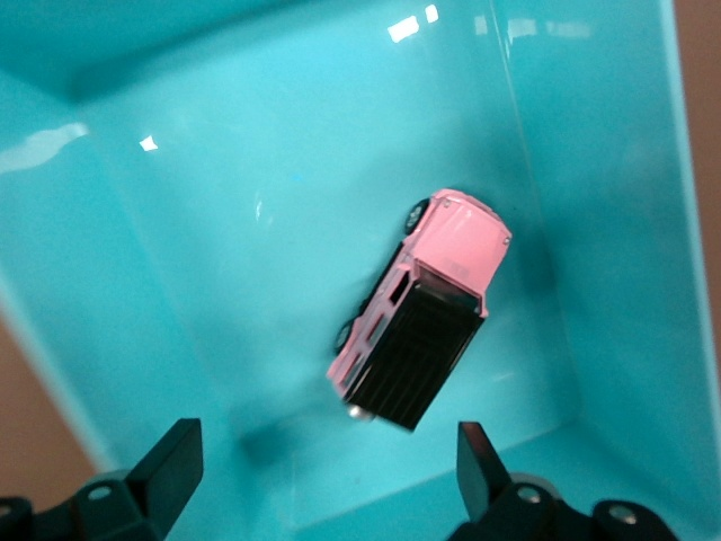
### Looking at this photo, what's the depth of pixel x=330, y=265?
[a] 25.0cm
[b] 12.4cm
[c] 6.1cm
a

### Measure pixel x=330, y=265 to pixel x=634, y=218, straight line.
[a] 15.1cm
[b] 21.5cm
a

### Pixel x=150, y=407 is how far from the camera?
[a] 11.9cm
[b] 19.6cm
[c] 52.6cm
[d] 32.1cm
b

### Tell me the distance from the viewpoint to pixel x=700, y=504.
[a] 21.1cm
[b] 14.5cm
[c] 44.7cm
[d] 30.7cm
a

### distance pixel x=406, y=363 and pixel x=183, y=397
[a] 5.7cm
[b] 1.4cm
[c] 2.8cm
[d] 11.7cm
d

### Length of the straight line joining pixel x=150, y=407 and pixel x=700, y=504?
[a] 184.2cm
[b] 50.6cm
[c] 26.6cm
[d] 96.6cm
c

